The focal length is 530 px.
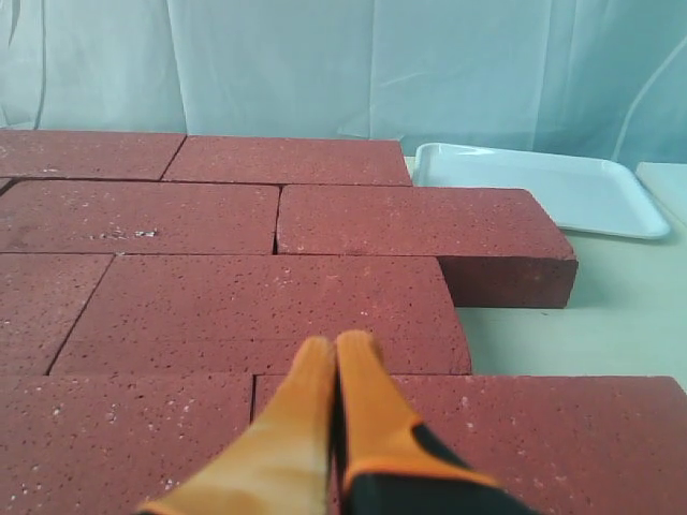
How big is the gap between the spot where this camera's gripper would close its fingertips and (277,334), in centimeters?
21.1

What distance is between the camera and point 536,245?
0.42 metres

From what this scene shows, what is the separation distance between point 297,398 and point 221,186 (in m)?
0.42

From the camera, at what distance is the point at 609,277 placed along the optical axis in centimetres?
47.7

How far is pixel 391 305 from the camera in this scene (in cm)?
35.3

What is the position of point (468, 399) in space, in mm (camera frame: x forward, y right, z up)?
(287, 68, -90)

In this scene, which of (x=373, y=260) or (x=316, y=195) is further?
(x=316, y=195)

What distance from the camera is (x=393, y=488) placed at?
6.4 centimetres

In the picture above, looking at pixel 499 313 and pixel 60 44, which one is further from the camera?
pixel 60 44

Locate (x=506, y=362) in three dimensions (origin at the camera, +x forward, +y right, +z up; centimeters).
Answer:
(38.3, 11.8, -9.3)

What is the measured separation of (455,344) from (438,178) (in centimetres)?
33.6

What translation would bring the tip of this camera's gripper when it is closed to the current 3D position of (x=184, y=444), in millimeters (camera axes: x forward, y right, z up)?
(136, -75, -70)

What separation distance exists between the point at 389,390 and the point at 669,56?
73.9 centimetres

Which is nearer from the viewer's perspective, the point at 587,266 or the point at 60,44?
the point at 587,266

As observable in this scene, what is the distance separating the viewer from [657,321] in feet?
1.41

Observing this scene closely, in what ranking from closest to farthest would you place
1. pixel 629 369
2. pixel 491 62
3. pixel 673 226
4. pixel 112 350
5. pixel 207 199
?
1. pixel 112 350
2. pixel 629 369
3. pixel 207 199
4. pixel 673 226
5. pixel 491 62

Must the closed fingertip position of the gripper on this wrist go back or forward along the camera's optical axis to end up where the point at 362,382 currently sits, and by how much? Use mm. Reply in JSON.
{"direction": "back", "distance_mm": 27}

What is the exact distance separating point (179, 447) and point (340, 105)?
19.87 inches

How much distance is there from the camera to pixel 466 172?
0.64m

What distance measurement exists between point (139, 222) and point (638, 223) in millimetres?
488

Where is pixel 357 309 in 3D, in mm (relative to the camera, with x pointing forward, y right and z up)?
(347, 10, -50)

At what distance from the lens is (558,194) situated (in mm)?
602

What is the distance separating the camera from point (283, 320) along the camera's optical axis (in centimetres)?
33.6

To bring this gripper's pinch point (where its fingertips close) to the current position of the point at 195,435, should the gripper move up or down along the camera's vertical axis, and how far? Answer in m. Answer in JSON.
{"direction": "down", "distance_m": 0.067}

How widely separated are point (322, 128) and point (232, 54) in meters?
0.14

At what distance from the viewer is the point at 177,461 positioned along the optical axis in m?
0.25

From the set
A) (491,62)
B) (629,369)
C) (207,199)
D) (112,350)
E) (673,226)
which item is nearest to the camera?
(112,350)
